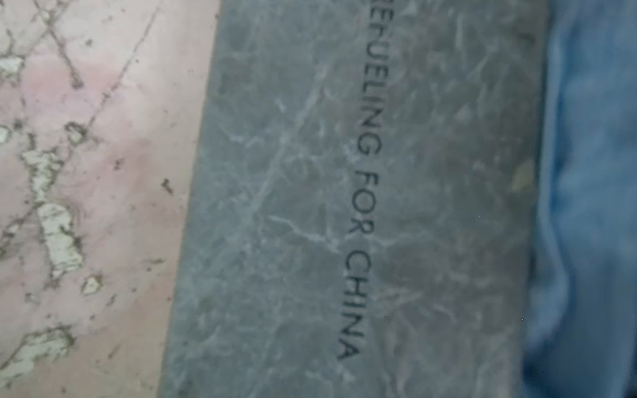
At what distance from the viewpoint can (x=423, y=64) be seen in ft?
0.255

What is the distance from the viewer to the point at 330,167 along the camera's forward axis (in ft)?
0.243

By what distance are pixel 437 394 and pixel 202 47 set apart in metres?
0.098

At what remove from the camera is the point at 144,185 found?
0.101m

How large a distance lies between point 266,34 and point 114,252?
0.206ft

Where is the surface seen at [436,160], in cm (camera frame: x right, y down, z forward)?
(2.2, -0.7, 7.4)

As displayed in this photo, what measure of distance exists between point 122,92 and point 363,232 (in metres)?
0.074

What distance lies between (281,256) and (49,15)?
88 mm

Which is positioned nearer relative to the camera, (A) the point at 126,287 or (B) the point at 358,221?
(B) the point at 358,221

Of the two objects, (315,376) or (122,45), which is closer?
(315,376)

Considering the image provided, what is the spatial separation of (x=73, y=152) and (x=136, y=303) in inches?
1.54

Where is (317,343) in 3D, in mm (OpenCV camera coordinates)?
(0, 24, 68)

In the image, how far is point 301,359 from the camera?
67 mm

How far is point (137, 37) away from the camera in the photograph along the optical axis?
0.346 feet

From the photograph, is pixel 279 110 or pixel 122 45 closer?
pixel 279 110

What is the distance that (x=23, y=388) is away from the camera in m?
0.090

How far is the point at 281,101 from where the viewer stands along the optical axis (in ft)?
0.251

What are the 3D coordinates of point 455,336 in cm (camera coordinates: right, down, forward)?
(2.4, 2.3, 6.8)

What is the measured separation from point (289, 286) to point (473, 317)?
0.034 metres

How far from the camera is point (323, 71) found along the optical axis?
0.078m

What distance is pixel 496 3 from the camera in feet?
0.264
